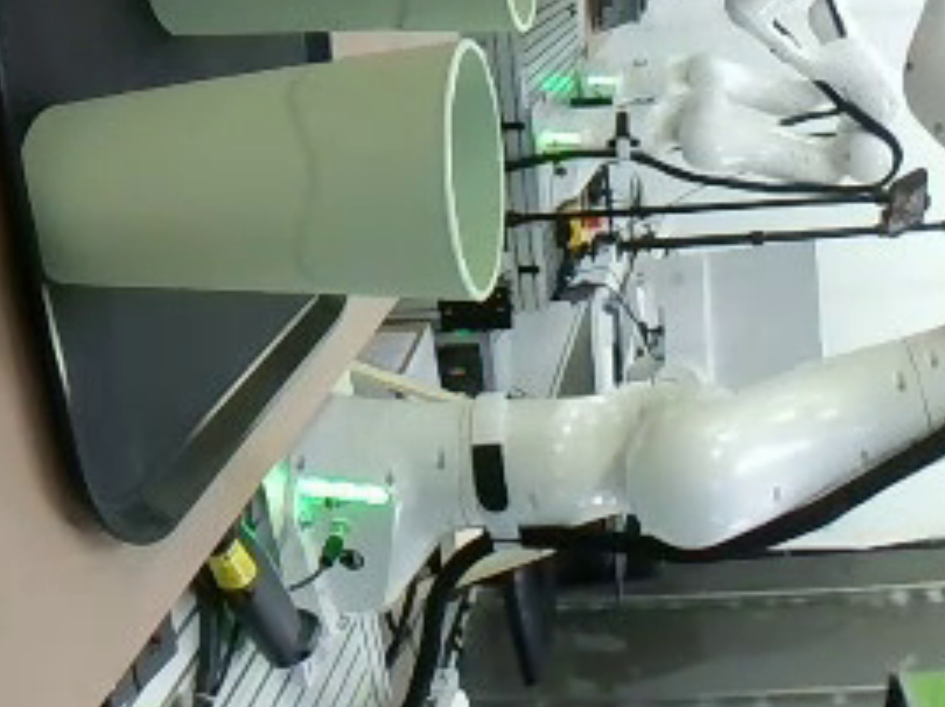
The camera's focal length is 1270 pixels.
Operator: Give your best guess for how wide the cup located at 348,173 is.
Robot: about 72 mm
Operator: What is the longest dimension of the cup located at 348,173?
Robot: about 164 mm
